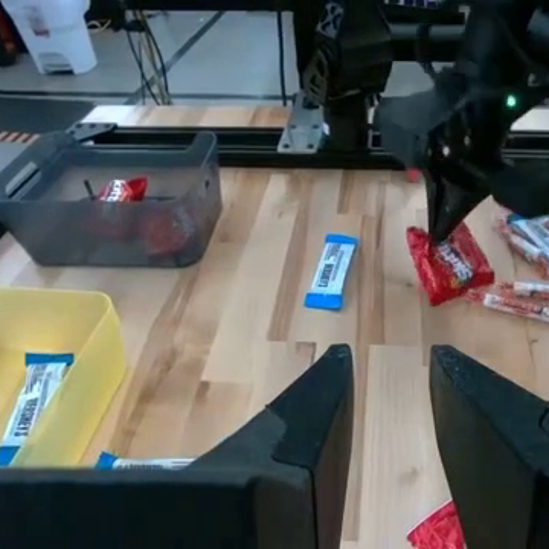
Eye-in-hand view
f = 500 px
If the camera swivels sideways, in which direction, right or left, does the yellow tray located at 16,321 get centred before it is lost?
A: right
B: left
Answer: B
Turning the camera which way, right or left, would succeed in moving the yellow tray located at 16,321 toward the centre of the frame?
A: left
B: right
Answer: A
